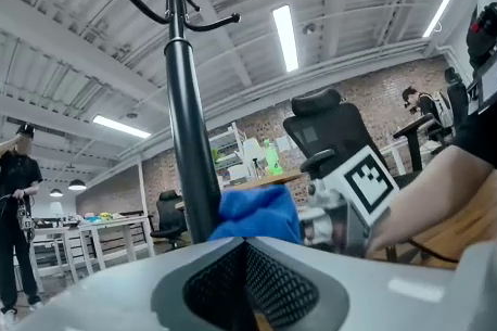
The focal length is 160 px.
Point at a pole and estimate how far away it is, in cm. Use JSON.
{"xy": [199, 187], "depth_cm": 18.6}
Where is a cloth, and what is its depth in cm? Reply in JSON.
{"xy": [240, 204], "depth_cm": 17.6}
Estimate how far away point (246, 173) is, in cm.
127.5
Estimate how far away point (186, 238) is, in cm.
268.5
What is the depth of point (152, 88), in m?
2.619
